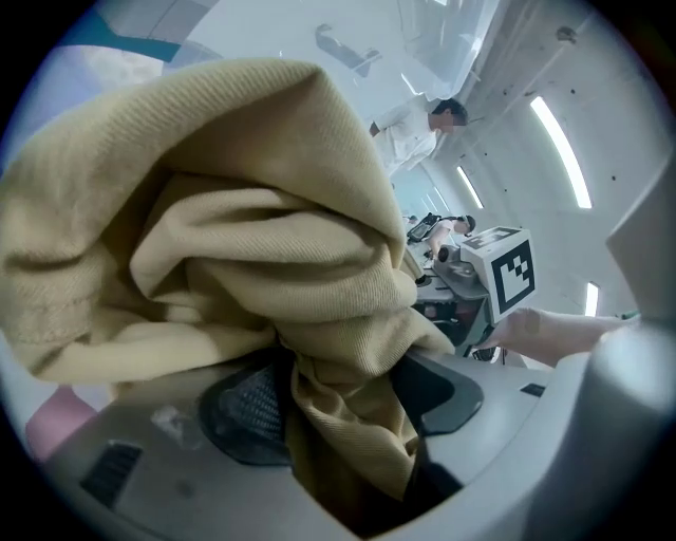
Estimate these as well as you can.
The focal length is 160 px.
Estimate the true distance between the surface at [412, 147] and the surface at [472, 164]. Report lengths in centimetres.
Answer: ~416.8 centimetres.
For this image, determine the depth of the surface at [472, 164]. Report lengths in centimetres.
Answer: ~309.8 centimetres.
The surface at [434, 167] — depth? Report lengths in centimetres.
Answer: ~387.5 centimetres.
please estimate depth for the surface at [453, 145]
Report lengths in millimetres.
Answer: ~3165 millimetres.
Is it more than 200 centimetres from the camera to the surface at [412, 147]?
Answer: No.
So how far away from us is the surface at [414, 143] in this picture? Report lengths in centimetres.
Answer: ~94.6 centimetres.
